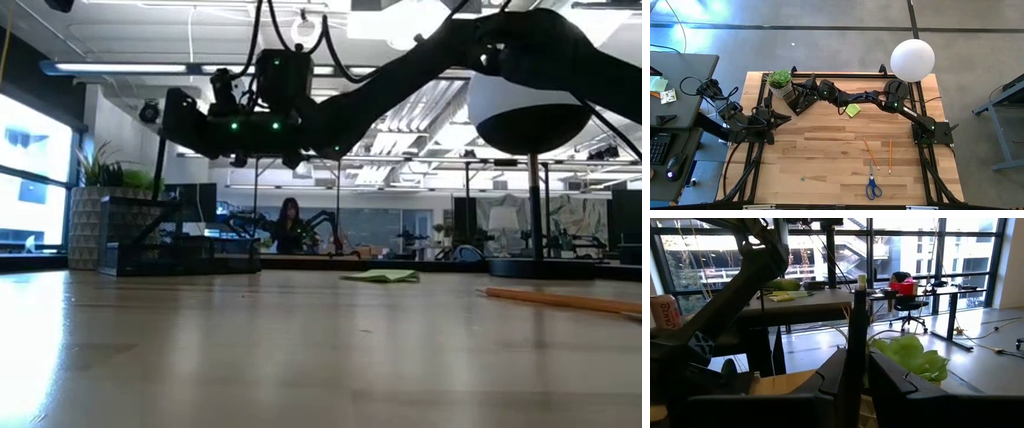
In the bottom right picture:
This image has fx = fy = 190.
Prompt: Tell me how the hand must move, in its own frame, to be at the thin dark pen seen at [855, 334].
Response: 3 millimetres to the left / 14 millimetres up / 2 millimetres back

